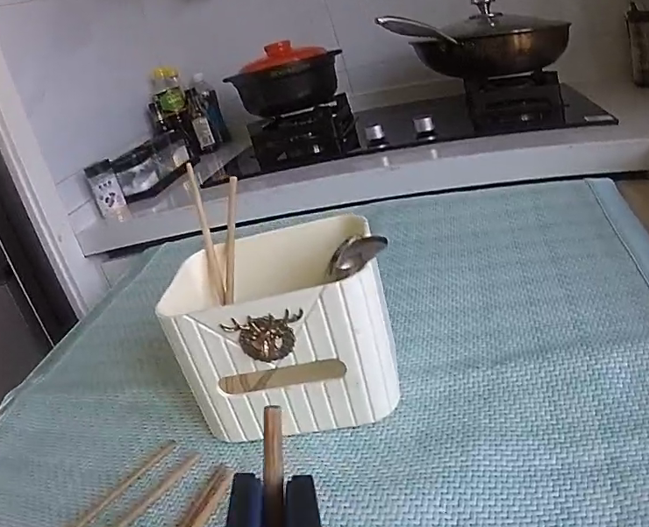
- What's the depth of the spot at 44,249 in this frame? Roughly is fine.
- 37 inches or so.
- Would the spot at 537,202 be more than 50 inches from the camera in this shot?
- no
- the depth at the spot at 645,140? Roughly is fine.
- The depth is 27 inches.
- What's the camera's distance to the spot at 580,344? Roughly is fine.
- Depth: 17 inches.
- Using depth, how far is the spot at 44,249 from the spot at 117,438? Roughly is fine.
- The distance is about 24 inches.
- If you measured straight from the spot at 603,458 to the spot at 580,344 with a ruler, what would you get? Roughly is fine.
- They're about 5 inches apart.
